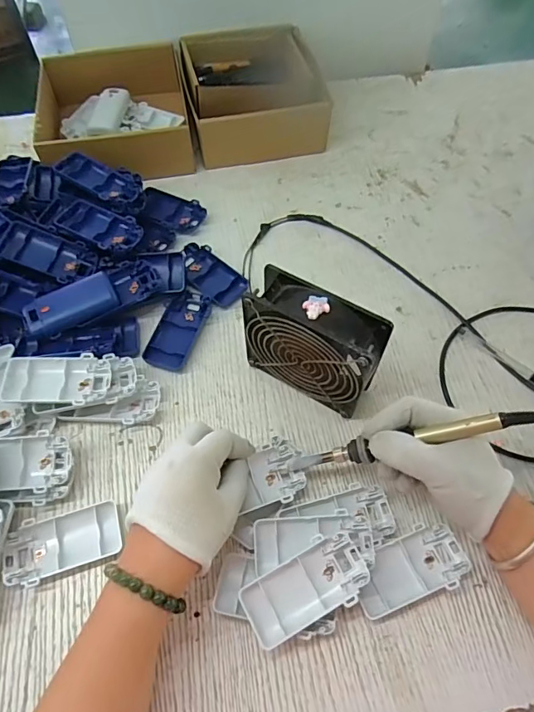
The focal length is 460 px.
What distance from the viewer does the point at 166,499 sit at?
12.85 inches

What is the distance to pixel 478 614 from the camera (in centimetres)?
36.6

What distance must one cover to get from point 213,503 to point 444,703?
224 mm

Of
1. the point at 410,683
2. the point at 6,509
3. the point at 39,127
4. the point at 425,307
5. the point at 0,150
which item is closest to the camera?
the point at 410,683

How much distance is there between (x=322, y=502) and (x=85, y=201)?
41.2 centimetres

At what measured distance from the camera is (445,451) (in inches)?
13.49

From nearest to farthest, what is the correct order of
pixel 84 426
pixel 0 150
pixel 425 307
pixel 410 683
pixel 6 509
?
pixel 410 683
pixel 6 509
pixel 84 426
pixel 425 307
pixel 0 150

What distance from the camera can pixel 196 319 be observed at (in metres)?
0.50

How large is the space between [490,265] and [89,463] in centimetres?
48.0

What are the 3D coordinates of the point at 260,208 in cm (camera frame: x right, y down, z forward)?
(-0.8, -18.5, 58.1)

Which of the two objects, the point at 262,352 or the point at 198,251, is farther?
the point at 198,251

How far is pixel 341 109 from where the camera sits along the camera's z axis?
0.67 m

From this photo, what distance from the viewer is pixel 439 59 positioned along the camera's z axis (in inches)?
82.18

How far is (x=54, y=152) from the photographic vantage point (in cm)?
56.2

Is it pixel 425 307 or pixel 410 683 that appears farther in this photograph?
pixel 425 307

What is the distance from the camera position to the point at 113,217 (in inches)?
20.15

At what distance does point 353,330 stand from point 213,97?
0.41 metres

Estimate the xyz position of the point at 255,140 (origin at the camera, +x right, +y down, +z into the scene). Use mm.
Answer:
(-15, -282, 605)

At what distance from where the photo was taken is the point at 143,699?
1.006 ft

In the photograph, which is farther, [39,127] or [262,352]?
[39,127]

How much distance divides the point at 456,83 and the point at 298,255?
395 mm

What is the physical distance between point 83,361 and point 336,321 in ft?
0.80

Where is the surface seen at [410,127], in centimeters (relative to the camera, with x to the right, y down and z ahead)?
(19.9, -31.8, 64.4)
